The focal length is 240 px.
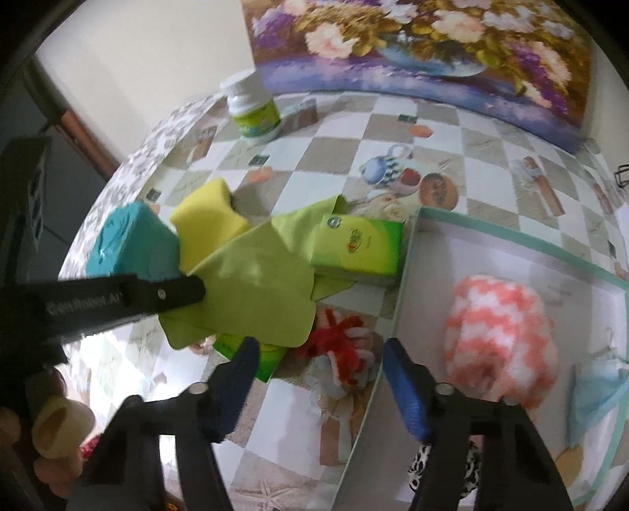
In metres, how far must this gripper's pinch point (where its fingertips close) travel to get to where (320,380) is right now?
0.05

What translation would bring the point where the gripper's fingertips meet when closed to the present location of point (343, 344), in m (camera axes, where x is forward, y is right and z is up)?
(0.020, 0.014, -0.007)

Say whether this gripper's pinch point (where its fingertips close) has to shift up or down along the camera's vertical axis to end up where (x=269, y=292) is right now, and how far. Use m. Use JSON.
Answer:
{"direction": "up", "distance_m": 0.025}

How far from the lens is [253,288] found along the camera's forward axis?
0.534 feet

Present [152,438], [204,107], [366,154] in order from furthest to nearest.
[204,107]
[366,154]
[152,438]

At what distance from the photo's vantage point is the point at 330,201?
207 mm

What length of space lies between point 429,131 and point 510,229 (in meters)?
0.18

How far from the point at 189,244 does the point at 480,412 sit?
0.789 feet

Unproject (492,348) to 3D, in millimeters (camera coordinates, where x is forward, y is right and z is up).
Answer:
(104, 96, -40)

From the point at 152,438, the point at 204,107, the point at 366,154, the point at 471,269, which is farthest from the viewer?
the point at 204,107

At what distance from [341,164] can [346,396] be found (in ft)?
0.73

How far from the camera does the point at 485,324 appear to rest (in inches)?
4.21

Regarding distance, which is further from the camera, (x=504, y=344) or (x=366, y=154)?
(x=366, y=154)

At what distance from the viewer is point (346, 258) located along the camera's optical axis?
0.17 metres

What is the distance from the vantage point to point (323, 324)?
161 mm

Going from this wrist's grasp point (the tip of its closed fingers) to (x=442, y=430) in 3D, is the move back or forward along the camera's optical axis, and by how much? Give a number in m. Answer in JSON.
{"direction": "back", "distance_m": 0.075}

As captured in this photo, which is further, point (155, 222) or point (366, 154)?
point (366, 154)

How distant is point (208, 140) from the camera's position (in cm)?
32.9

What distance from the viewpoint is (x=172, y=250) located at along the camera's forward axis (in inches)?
7.83

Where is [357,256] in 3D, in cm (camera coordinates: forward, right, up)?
(16.9, 2.7, 1.4)

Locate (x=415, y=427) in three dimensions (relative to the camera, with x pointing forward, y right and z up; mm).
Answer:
(67, 33, -52)

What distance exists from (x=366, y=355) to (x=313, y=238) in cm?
10.3

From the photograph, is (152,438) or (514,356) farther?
(514,356)

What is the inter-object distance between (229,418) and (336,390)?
0.335 feet

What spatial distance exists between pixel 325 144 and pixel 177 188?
0.714ft

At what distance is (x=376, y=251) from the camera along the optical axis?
167 millimetres

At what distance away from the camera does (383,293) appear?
180 mm
